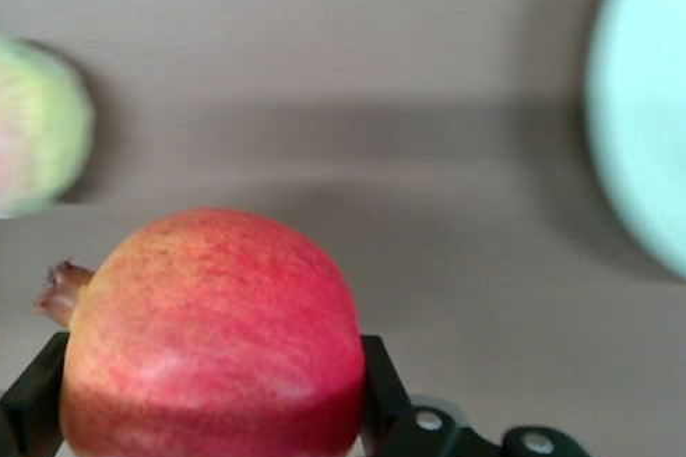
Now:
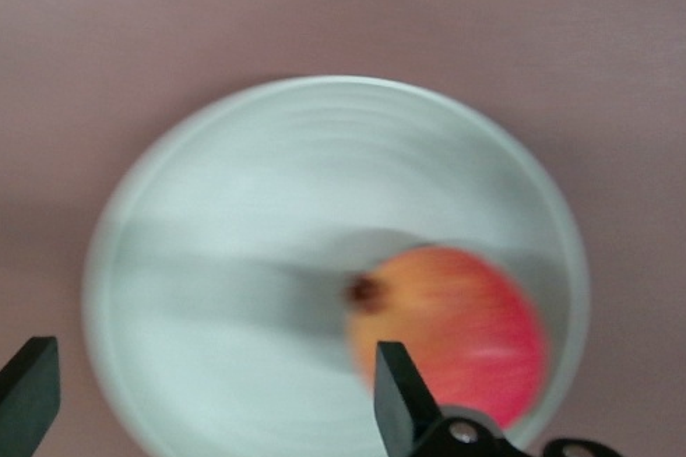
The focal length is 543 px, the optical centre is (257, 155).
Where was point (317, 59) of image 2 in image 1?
out of view
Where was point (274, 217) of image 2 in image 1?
out of view
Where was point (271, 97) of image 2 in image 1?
out of view
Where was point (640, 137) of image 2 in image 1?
out of view
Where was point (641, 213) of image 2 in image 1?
out of view
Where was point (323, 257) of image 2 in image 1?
out of view
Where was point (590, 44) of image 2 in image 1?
out of view
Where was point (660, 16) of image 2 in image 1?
out of view
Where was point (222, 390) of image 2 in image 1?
[682, 178]
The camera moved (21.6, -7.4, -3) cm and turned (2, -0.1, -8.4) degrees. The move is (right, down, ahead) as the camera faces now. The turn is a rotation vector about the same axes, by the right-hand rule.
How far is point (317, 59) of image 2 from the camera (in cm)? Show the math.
Match in image 1: out of view, so can't triangulate
Estimated depth ≈ 25.8 cm
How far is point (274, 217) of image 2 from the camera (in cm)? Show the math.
Match in image 1: out of view, so can't triangulate
Estimated depth ≈ 26.6 cm
